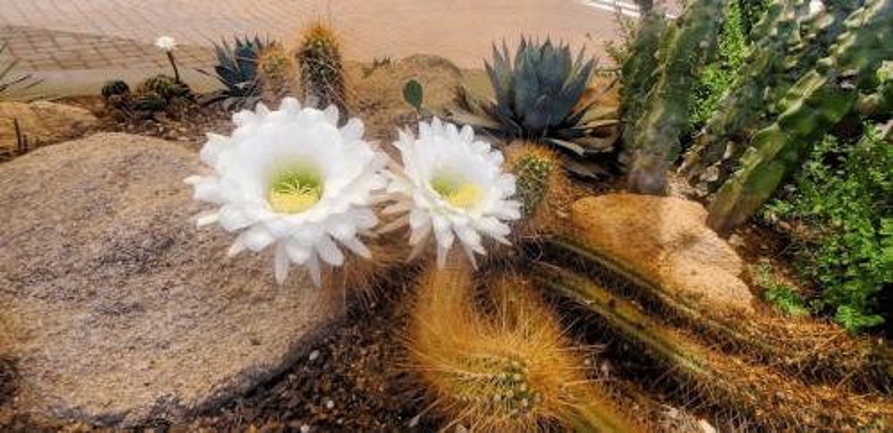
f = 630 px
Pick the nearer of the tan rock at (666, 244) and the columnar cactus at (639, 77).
the tan rock
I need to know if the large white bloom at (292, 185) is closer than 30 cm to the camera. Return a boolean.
false
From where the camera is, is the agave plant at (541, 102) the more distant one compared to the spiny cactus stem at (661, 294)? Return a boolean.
true
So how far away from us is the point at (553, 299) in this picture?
103.9 cm
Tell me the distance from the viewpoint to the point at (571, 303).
103.5 cm
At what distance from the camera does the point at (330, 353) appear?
97.2 cm
